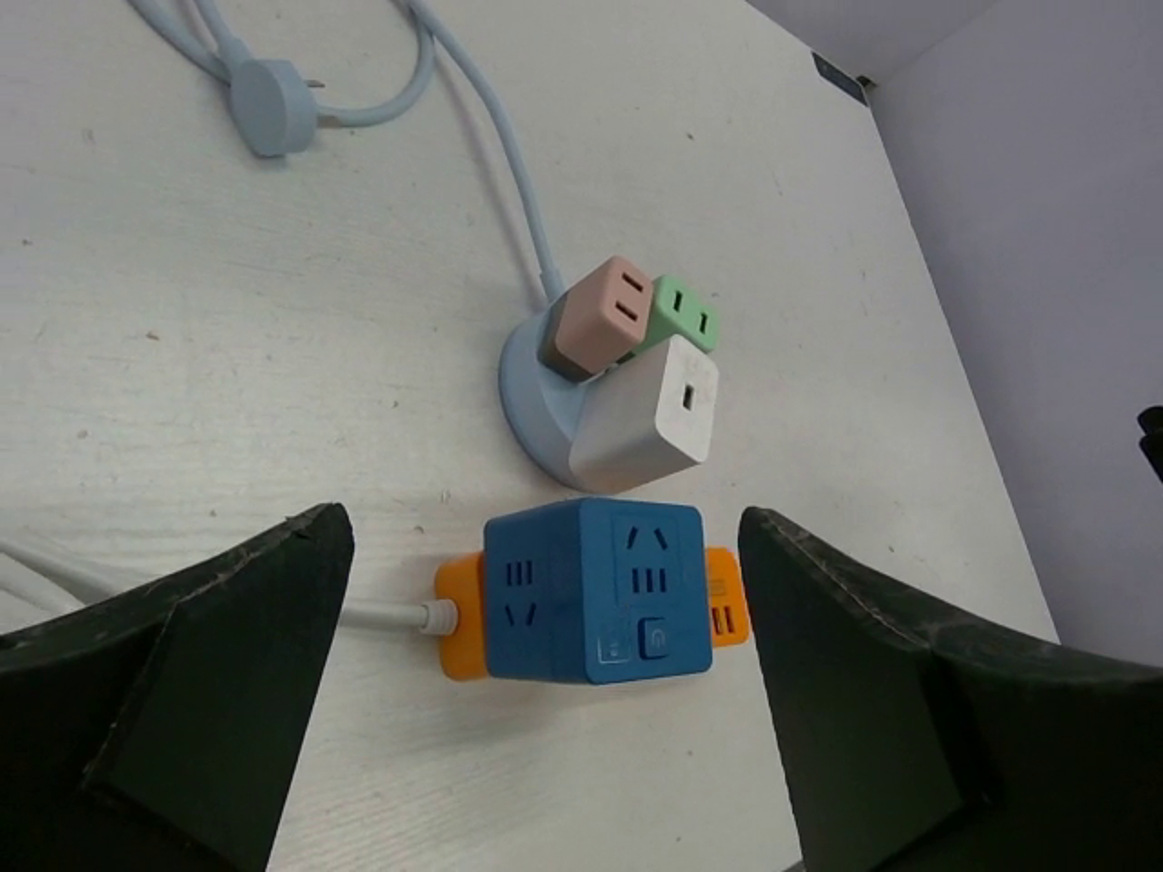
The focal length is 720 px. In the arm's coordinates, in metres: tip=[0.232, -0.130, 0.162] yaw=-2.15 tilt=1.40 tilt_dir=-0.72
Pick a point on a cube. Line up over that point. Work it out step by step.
Cube: at (593, 589)
Where the gripper would land: (290, 635)
Error right in the picture ≈ 0.062 m
Error up in the picture ≈ 0.008 m
Picture right, in the arm's axes = (cos(yaw), sin(yaw)) = (cos(-2.15), sin(-2.15)) = (-0.547, -0.837)
Picture up, in the arm's axes = (-sin(yaw), cos(yaw)) = (0.837, -0.547)
Move = error right × picture right + error up × picture up = 0.062 × (-0.547, -0.837) + 0.008 × (0.837, -0.547) = (-0.027, -0.056) m
Goal = tip + move = (0.232, -0.130) + (-0.027, -0.056) = (0.205, -0.186) m
Length of the move = √((-0.027)² + (-0.056)²) = 0.062 m
Lined up before the move (within 0.02 m)? 0.062 ≥ 0.02, so no
